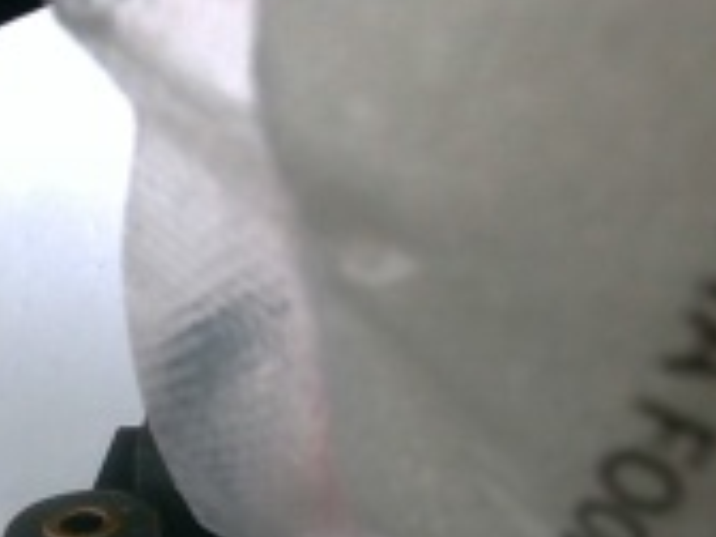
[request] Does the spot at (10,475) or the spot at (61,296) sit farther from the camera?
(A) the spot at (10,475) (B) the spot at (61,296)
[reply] B
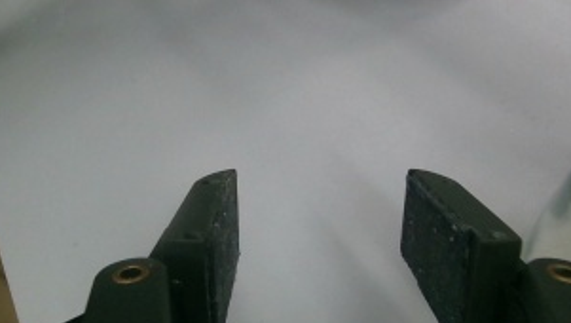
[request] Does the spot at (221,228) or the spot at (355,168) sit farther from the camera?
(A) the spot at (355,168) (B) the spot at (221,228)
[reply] A
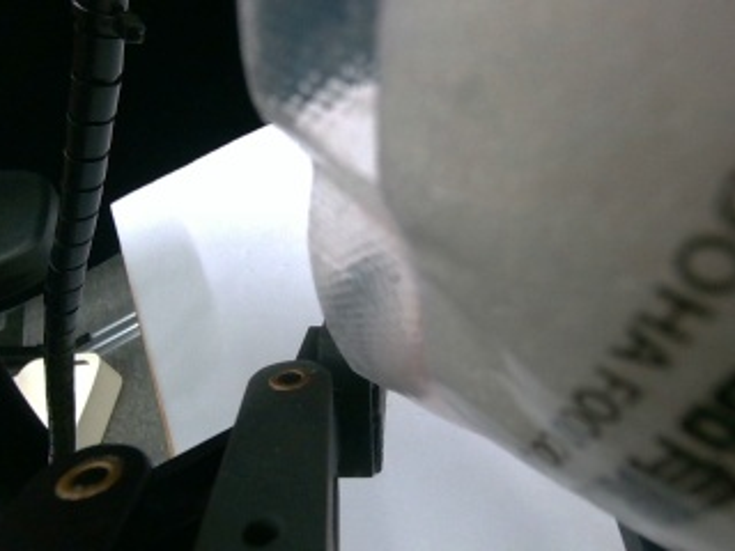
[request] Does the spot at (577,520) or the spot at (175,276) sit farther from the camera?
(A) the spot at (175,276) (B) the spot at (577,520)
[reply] A
